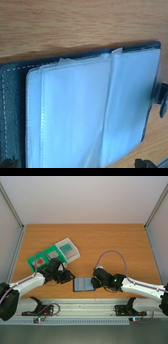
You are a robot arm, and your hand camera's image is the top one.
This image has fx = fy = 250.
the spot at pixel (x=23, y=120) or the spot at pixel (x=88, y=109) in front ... spot at pixel (x=23, y=120)
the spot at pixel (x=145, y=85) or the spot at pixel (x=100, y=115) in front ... spot at pixel (x=100, y=115)
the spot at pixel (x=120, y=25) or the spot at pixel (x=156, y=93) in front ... spot at pixel (x=120, y=25)
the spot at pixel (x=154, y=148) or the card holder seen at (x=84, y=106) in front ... card holder seen at (x=84, y=106)
